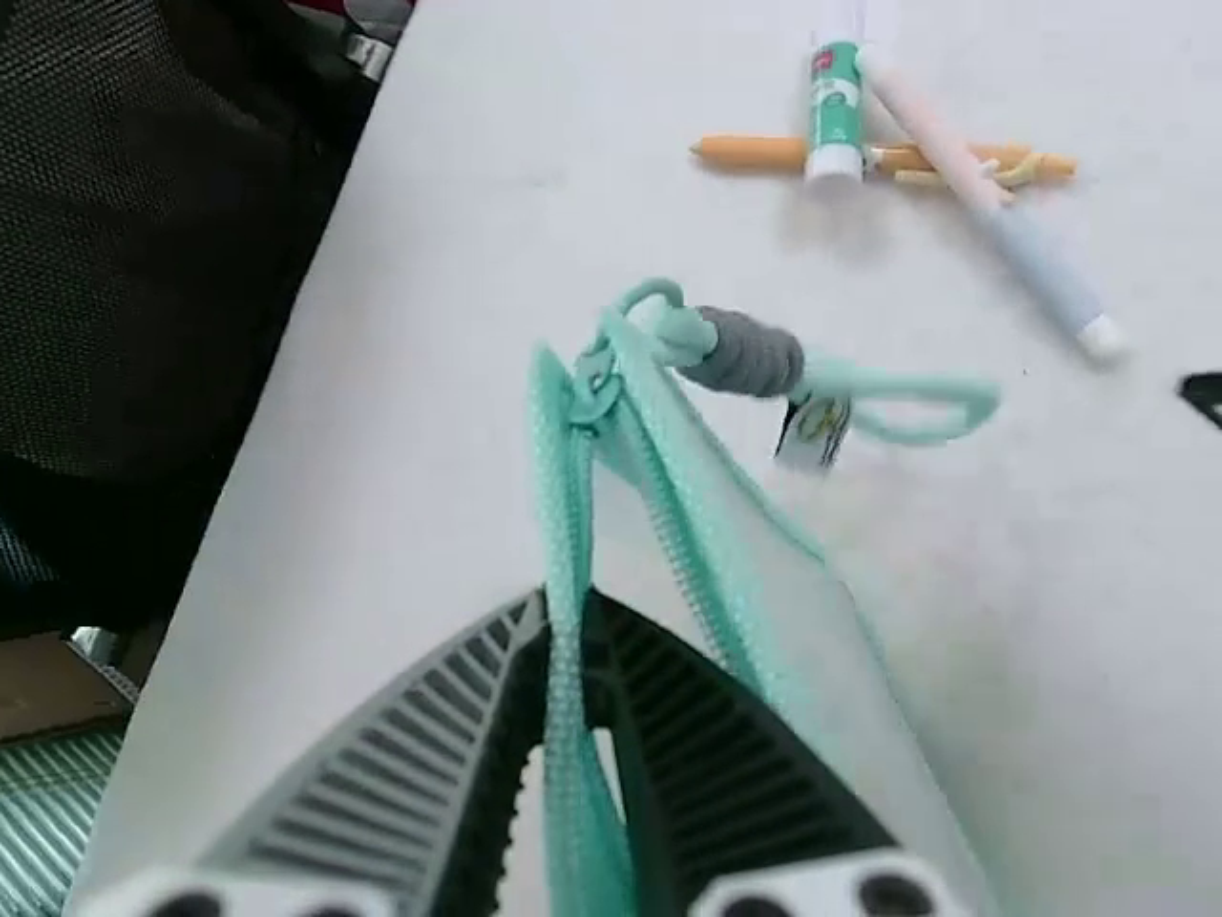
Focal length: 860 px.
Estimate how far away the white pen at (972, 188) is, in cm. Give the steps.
Physical span ~ 14.4 cm
Opposite edges: (858, 54), (1115, 356)
Span in pixels = sqrt((1115 - 858)**2 + (356 - 54)**2) = 397 px
Distance = focal length * physical span / span in pixels = 860 * 14.4 / 397 = 31.2 cm
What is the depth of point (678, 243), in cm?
38.0
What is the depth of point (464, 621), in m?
0.407
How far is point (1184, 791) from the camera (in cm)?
26.6
